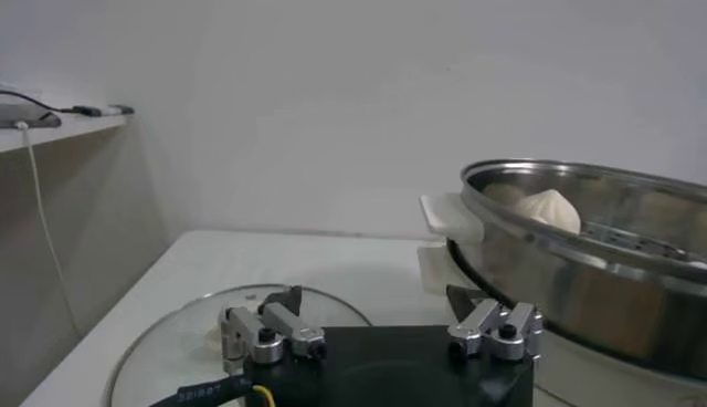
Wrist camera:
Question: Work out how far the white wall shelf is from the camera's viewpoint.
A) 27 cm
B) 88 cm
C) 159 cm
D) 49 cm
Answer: D

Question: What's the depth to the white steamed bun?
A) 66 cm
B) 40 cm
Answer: B

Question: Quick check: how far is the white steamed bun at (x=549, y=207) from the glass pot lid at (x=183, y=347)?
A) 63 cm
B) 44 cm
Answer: B

